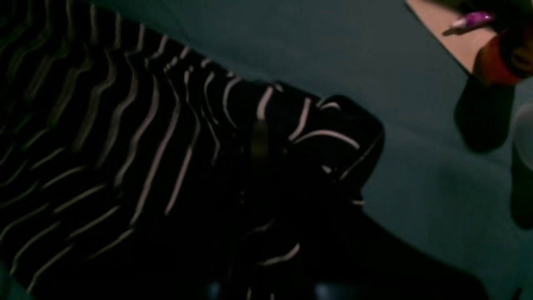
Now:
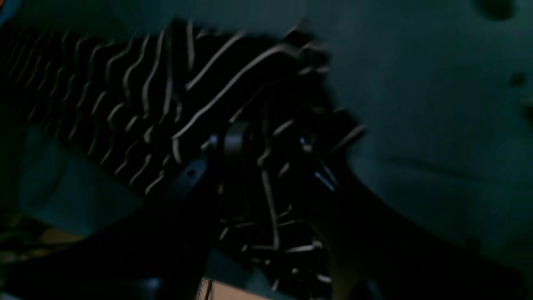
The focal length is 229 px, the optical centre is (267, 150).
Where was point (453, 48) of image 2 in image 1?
[485, 256]
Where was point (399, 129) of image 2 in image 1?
out of view
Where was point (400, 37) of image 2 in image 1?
[435, 228]
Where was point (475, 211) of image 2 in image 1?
out of view
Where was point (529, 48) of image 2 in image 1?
out of view
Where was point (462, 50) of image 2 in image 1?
[494, 259]
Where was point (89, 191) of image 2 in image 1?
out of view
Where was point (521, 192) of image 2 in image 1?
out of view
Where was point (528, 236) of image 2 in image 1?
out of view
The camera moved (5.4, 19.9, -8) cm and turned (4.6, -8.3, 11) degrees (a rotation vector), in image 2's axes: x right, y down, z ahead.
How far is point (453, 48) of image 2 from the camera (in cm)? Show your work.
Same point in image 1: (485, 256)
Lens distortion: small
With the camera's turn undone = (485, 256) rotated by (-4.6, 8.3, -11) degrees = (594, 243)
Disparity in y = 243 - 48 = 195 px
Pixels from centre = 243 - 150 = 93 px
Depth = (focal length × move down - pixels from centre × move ahead) / disparity = (229 × 19.9 - 93 × (-8)) / 195 = (4557.1 - (-744)) / 195 = 5301.1 / 195 = 27.2 cm
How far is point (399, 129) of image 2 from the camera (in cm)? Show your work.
Same point in image 1: out of view, so can't triangulate
Depth by eye ≈ 26.1 cm
